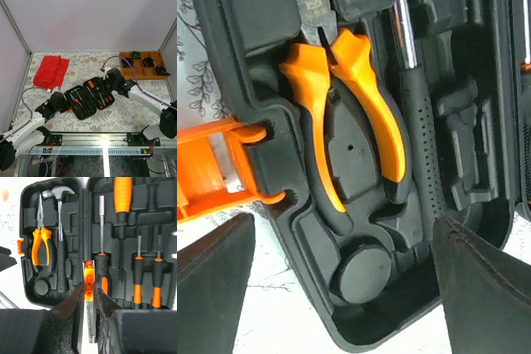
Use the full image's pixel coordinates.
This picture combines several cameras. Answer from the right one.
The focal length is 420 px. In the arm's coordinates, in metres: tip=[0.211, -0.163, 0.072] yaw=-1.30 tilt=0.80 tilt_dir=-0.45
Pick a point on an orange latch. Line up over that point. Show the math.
Orange latch: pixel (191, 177)
Spot straight below the gripper: (298, 195)
Gap right in the image ~ -0.038 m
Gap up in the image ~ 0.009 m
Image right, in the arm's axes = (cos(yaw), sin(yaw)) = (cos(-1.30), sin(-1.30)) = (0.267, -0.964)
Image up, in the arm's axes = (-sin(yaw), cos(yaw)) = (0.964, 0.267)
Move = gap right * image right + gap up * image up = -0.038 * (0.267, -0.964) + 0.009 * (0.964, 0.267) = (-0.001, 0.039) m
Goal = tip + move = (0.211, -0.163) + (-0.001, 0.039) = (0.210, -0.124) m
Distance to move = sqrt((-0.001)**2 + 0.039**2) = 0.039 m
Lined up before moving (within 0.02 m)? 0.039 >= 0.02, so no
